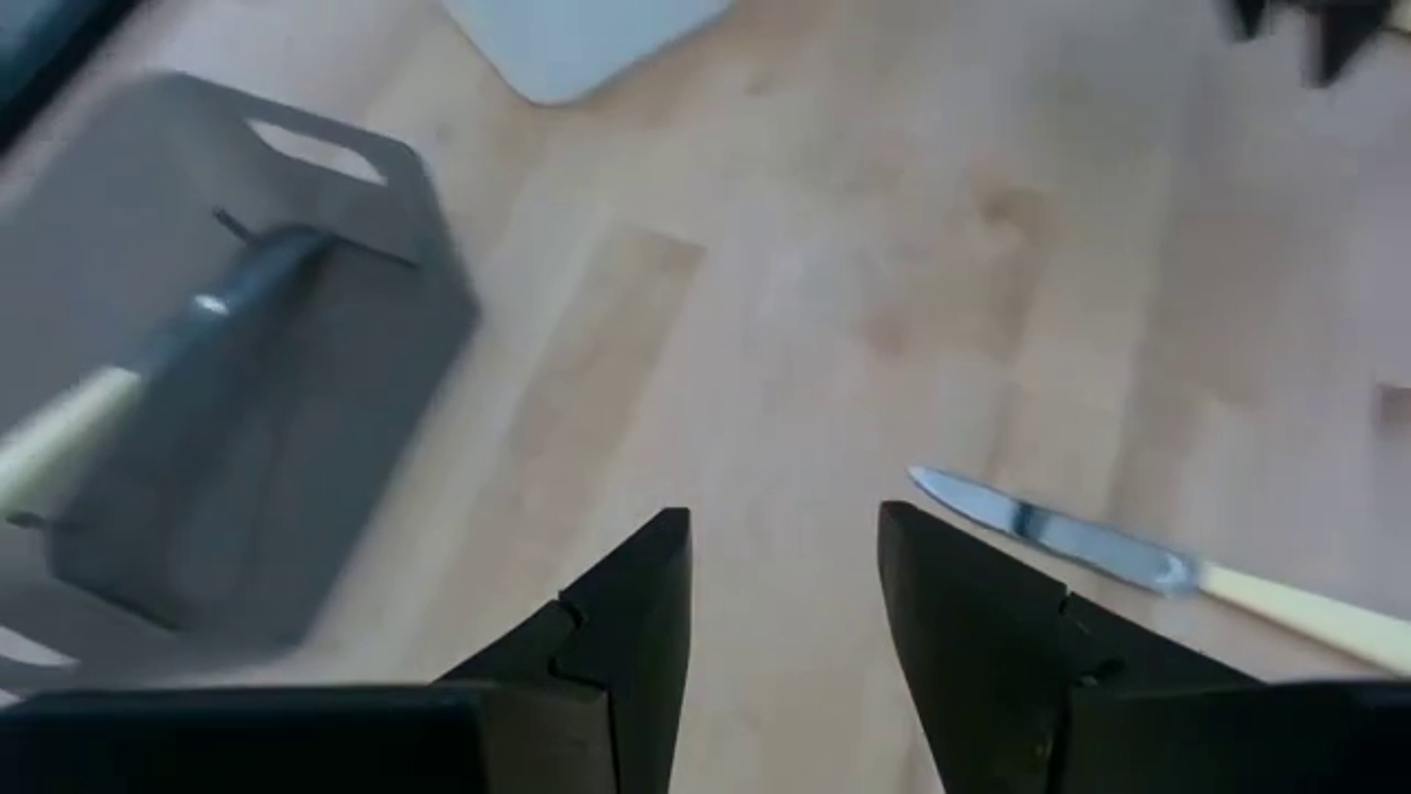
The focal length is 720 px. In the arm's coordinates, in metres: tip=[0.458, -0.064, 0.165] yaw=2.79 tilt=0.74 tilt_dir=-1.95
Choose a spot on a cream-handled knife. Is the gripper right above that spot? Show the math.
Cream-handled knife: pixel (1363, 631)
Going straight down, the gripper lands at: (729, 630)
Error right in the picture ≈ 0.224 m
Error up in the picture ≈ -0.003 m
Picture right, in the arm's axes = (cos(yaw), sin(yaw)) = (cos(2.79), sin(2.79)) = (-0.939, 0.344)
Picture up, in the arm's axes = (-sin(yaw), cos(yaw)) = (-0.344, -0.939)
Move = error right · picture right + error up · picture up = 0.224 · (-0.939, 0.344) + (-0.003) · (-0.344, -0.939) = (-0.209, 0.080) m
Target = tip + move = (0.458, -0.064) + (-0.209, 0.080) = (0.249, 0.016) m
Distance to move = √((-0.209)² + 0.080²) = 0.224 m
Lined up (within 0.02 m)? 0.224 ≥ 0.02, so no
